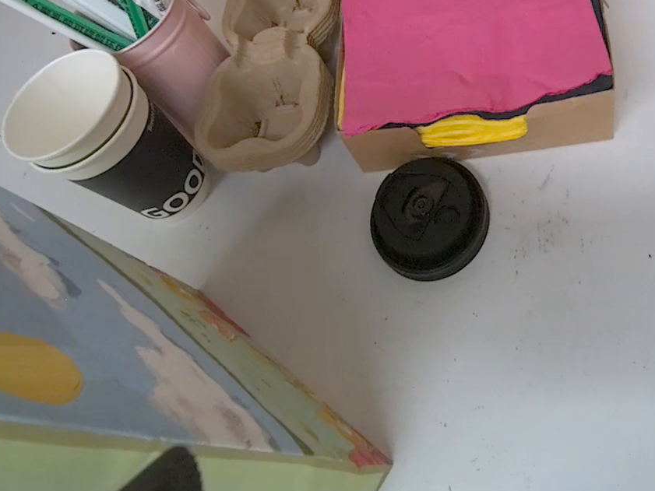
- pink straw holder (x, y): 171,48
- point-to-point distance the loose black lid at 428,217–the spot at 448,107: 7.5 cm.
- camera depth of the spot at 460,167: 38.0 cm.
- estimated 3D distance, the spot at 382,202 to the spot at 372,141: 4.4 cm.
